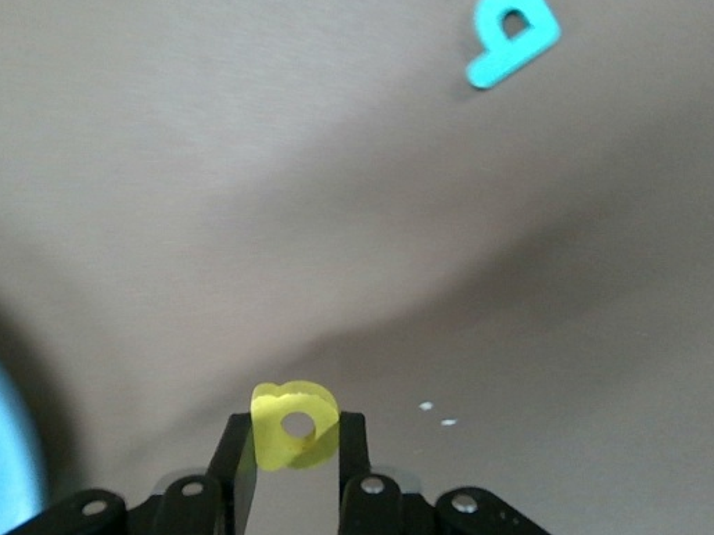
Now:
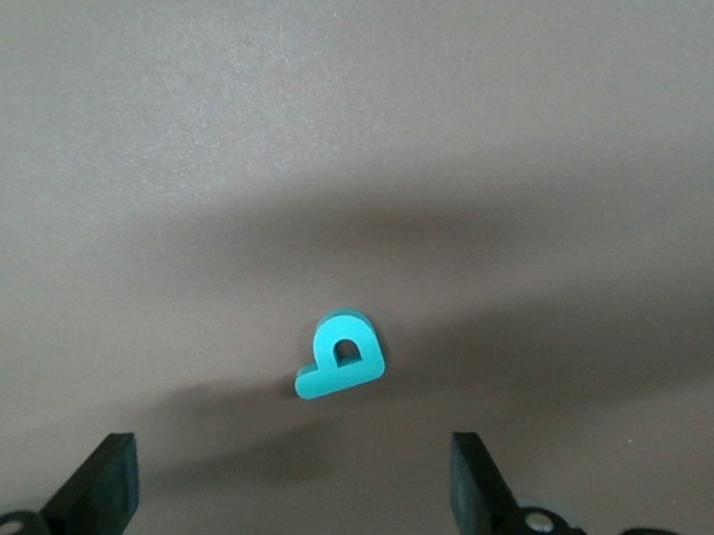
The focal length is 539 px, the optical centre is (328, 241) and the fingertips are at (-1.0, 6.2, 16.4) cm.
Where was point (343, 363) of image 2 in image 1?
[514, 38]
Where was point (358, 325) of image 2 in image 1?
out of view
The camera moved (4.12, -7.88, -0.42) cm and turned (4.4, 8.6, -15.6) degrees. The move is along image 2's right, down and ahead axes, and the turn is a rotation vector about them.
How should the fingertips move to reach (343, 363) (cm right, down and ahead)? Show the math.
Same point in image 1: (514, 38)
Lens distortion: small
Without the rotation = (514, 38) rotated by (-4.4, -8.6, 15.6) degrees = (464, 134)
Shift in y = 134 - 363 = -229 px
Pixels from centre = 134 - 241 = -107 px
Depth = (focal length · move down - pixels from centre · move ahead) / shift = (539 · (-7.88) - (-107) · (-0.42)) / (-229) = (-4247.32 - 44.94) / (-229) = -4292.26 / (-229) = 18.7 cm
Right of the camera = (x - centre x) · depth / focal length = (343 - 328) · 18.7 / 539 = 0.5 cm
Down from the camera = (y - centre y) · depth / focal length = (363 - 241) · 18.7 / 539 = 4.2 cm
Offset = (right, down, depth) - fingertips = (0.5, 4.2, 18.7) - (-1.0, 6.2, 16.4) = (1.5, -2.0, 2.3) cm
Between the fingers? no
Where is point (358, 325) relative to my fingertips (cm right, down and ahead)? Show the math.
Same point in image 1: out of view, so can't triangulate
Depth by eye ≈ 18.0 cm
Right of the camera = (x - centre x) · depth / focal length = (358 - 328) · 18.0 / 539 = 1.0 cm
Down from the camera = (y - centre y) · depth / focal length = (325 - 241) · 18.0 / 539 = 2.8 cm
Offset = (right, down, depth) - fingertips = (1.0, 2.8, 18.0) - (-1.0, 6.2, 16.4) = (2.0, -3.4, 1.6) cm
Between the fingers? no
